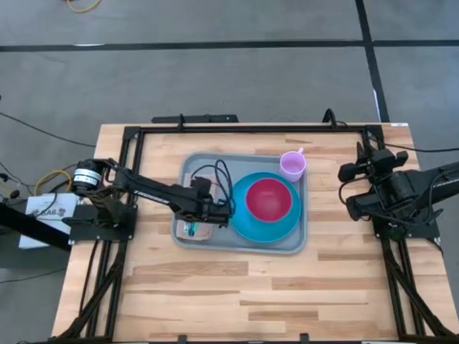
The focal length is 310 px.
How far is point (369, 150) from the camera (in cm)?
84.3
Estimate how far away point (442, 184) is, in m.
0.69
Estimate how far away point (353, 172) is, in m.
0.79
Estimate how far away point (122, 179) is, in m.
0.68
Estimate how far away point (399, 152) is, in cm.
80.0
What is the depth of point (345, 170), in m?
0.79
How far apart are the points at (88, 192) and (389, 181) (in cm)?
67.7
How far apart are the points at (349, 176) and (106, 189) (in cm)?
59.3
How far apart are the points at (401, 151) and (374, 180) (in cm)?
11.0
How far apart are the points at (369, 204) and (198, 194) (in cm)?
42.7
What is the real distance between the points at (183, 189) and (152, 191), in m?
0.08
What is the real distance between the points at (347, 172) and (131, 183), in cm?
53.1
